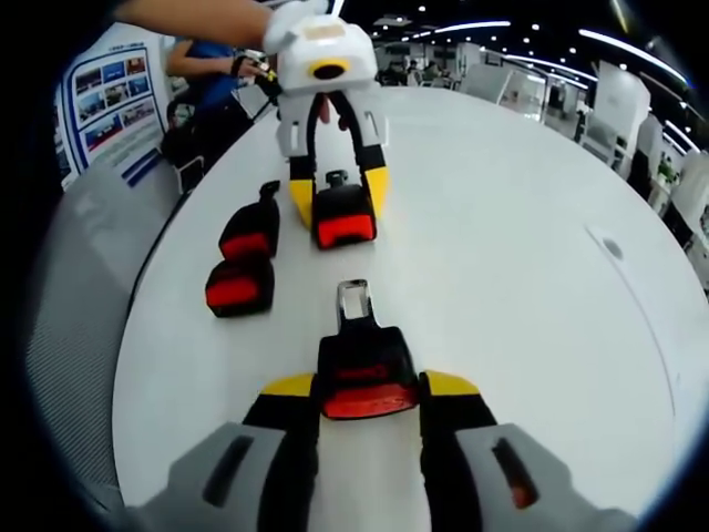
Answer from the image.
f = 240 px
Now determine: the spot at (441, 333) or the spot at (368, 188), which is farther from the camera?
the spot at (368, 188)

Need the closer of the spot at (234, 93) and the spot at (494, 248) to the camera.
the spot at (494, 248)

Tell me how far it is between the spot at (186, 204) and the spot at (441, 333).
around 42.7 cm

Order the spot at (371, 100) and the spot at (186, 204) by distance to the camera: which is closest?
the spot at (371, 100)

